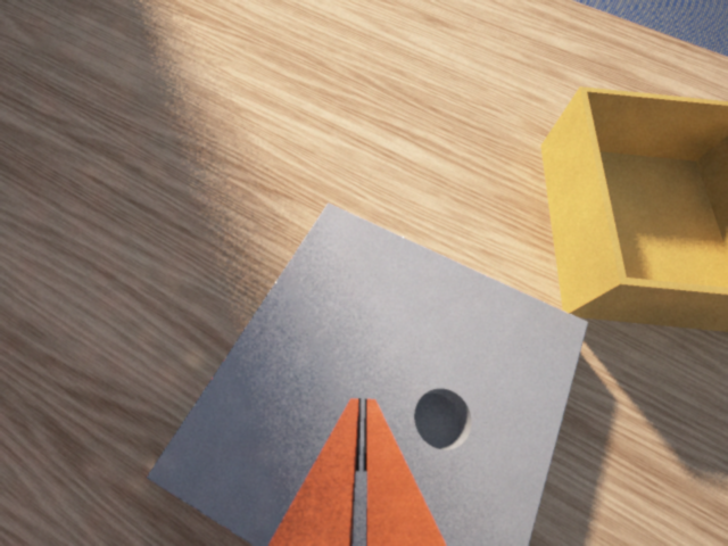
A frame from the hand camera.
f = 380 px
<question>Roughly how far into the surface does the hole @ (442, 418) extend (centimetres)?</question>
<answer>1.6cm</answer>
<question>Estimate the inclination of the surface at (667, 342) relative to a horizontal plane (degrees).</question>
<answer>0 degrees</answer>
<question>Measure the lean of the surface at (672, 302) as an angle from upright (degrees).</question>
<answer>0 degrees</answer>
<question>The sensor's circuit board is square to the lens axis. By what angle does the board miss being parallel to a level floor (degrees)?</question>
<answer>24 degrees</answer>
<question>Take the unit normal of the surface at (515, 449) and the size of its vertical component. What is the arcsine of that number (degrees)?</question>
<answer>90 degrees</answer>
